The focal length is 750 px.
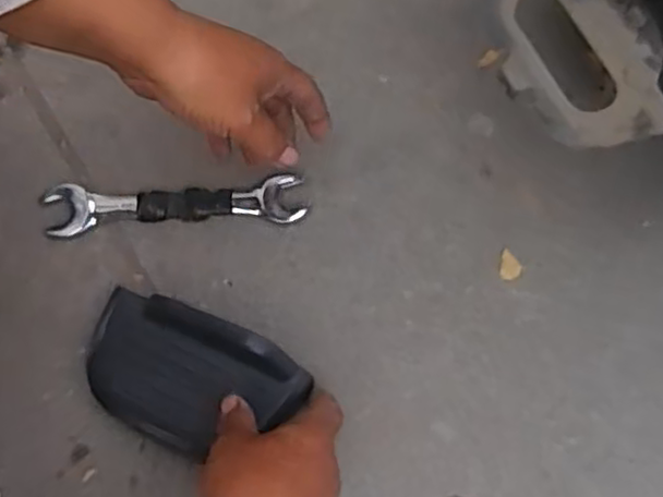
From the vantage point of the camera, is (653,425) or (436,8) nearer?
(653,425)

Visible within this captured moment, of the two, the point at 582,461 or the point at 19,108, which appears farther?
the point at 19,108

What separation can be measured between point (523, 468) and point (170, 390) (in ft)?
0.796

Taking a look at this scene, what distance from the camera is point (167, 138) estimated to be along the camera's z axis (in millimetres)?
586

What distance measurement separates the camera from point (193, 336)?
1.677 feet

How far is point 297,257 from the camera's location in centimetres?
56.0

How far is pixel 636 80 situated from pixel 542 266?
7.16 inches

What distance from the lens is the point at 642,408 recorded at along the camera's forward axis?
531 millimetres

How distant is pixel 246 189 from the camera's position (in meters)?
0.574

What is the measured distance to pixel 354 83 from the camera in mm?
610

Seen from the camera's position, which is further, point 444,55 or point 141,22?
point 444,55

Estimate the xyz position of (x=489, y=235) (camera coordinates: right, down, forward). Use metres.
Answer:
(0.119, -0.010, 0.572)

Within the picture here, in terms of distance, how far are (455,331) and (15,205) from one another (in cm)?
35.0

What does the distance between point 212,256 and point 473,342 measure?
0.202 meters

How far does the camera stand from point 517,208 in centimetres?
58.0

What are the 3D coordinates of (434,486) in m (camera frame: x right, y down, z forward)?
(0.068, 0.159, 0.515)

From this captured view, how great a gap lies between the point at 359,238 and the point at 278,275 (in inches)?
2.66

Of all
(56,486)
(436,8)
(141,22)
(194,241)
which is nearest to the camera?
(141,22)

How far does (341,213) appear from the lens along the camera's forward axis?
574 mm

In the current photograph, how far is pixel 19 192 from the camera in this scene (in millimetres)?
577

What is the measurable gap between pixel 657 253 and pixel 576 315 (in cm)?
8.1

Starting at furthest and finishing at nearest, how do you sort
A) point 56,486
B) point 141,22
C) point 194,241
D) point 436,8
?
1. point 436,8
2. point 194,241
3. point 56,486
4. point 141,22

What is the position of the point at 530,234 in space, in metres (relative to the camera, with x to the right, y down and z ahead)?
(0.150, -0.011, 0.572)
